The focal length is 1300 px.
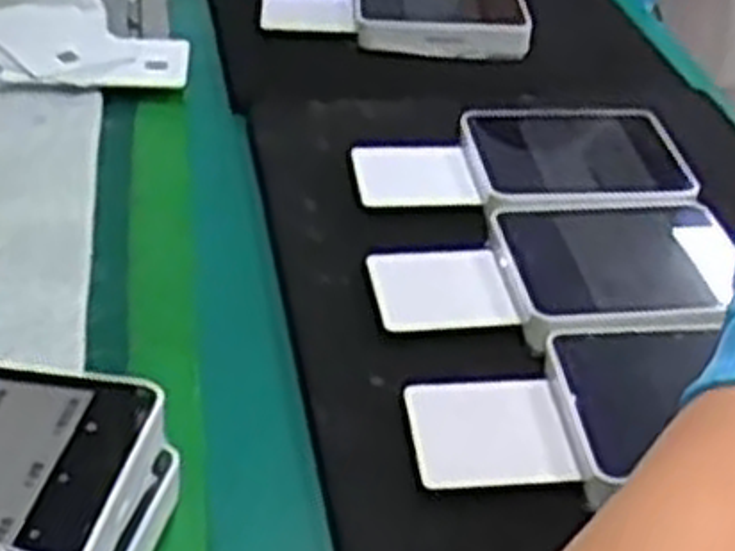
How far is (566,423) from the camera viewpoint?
0.441 meters

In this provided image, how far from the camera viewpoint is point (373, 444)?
0.442 meters

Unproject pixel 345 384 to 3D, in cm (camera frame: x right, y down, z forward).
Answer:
(-0.8, 4.0, 47.4)

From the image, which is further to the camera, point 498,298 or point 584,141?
point 584,141

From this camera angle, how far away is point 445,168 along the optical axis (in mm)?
594

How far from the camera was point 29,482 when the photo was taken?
335 millimetres

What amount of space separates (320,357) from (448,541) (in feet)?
0.353

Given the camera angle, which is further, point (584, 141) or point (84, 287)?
point (584, 141)

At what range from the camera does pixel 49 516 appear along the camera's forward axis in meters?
0.327

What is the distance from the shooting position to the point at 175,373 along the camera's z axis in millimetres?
463

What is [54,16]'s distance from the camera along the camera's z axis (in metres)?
0.686

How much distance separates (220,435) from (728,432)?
0.227 meters

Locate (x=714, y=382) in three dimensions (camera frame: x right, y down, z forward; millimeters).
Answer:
(73, 22, 266)

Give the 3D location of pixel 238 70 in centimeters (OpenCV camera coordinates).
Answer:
(-6.9, -11.1, 71.6)

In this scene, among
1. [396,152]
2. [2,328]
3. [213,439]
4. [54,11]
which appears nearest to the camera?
[213,439]

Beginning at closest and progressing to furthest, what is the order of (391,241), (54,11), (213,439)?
1. (213,439)
2. (391,241)
3. (54,11)

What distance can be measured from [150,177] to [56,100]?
77 mm

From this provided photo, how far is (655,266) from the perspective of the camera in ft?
1.635

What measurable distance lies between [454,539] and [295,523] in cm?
5.2

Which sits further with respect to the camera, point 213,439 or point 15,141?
point 15,141

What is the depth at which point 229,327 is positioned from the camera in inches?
19.56

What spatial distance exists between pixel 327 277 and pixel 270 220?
0.065 m

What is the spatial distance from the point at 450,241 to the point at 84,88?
20.2cm
